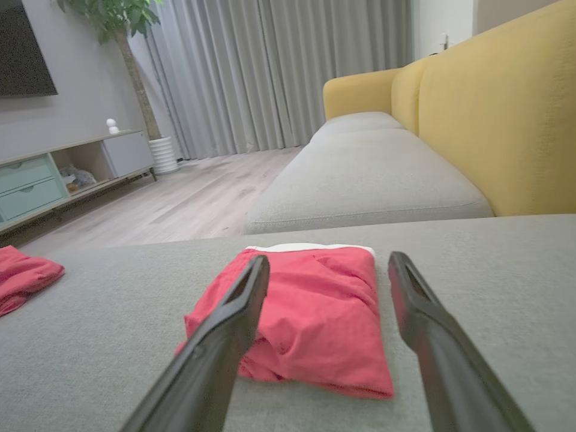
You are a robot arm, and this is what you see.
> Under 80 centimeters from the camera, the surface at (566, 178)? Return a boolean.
True
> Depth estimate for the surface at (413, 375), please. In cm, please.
19.2 centimeters.
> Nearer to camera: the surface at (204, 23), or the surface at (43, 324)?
The surface at (43, 324).
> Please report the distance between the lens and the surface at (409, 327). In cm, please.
8.1 centimeters.
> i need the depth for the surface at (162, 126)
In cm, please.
377.6 centimeters.
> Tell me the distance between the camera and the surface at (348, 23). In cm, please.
326.7 centimeters.
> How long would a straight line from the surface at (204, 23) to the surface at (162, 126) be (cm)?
124.2 centimeters.
